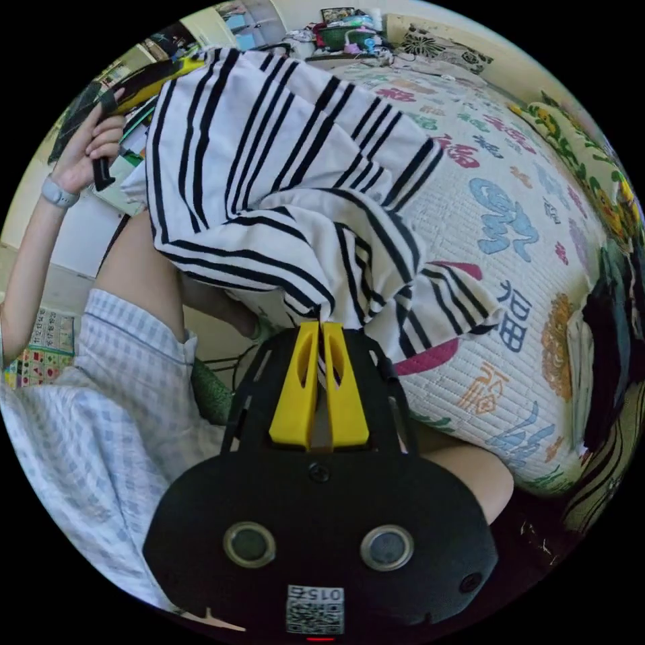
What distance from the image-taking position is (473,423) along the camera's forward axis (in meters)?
0.208

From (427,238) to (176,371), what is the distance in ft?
1.426

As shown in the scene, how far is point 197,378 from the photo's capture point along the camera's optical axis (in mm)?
287

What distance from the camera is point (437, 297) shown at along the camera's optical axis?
0.211 metres

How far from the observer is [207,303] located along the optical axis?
49.5 cm

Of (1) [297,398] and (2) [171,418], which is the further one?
(2) [171,418]

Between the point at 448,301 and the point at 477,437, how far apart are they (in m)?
0.231

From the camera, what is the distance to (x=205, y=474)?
3.9 cm

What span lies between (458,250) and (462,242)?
0.056 feet

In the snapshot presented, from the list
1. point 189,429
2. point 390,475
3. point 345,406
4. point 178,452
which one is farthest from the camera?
point 189,429

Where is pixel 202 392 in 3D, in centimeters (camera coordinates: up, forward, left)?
(-12.1, 28.1, 21.3)

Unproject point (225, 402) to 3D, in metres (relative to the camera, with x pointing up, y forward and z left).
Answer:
(-0.134, 0.279, 0.166)

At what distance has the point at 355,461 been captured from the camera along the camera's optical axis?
4.6 cm

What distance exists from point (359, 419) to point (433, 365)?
21.5 centimetres

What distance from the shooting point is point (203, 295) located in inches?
18.35

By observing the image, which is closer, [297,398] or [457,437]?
[297,398]

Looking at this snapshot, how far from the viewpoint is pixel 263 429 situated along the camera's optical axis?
60 mm

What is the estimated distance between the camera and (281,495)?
0.038 m

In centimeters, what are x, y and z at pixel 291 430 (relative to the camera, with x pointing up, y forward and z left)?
(-3.8, 6.0, 1.1)

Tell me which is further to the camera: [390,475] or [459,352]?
[459,352]

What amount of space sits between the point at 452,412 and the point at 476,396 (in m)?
0.043

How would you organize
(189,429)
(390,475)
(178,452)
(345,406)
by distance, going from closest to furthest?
(390,475)
(345,406)
(178,452)
(189,429)

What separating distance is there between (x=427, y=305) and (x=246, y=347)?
874 millimetres
